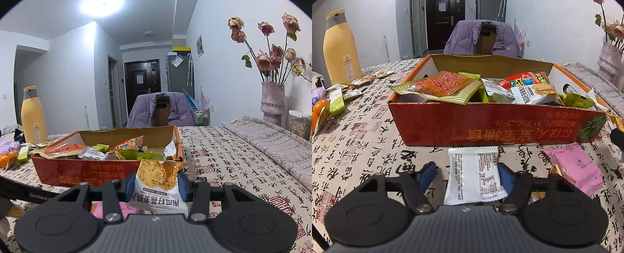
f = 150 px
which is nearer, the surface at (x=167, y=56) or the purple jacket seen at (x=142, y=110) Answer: the purple jacket seen at (x=142, y=110)
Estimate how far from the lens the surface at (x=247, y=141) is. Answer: 0.44 metres
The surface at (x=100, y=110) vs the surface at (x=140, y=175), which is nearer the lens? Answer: the surface at (x=140, y=175)
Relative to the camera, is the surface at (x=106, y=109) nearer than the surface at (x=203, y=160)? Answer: no
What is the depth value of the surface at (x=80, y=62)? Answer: 2.34 metres
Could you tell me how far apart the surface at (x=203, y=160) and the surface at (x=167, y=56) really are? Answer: 3.00 metres
